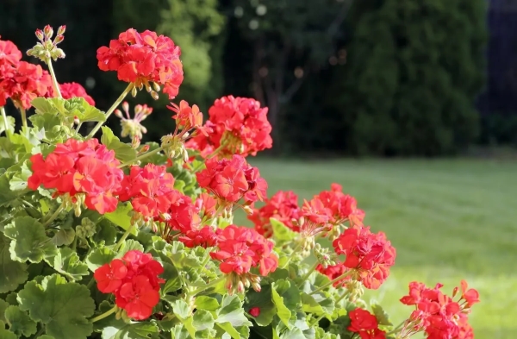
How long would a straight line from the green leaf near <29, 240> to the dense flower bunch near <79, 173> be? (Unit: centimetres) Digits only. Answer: 13.7
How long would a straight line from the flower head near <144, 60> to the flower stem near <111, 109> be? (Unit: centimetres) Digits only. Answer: 7.4
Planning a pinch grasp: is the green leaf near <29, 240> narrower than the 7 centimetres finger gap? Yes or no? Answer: Yes.
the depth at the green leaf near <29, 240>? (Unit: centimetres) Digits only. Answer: 110.8
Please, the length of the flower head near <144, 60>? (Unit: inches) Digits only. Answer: 3.9
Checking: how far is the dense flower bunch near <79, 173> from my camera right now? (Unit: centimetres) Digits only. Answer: 101.5
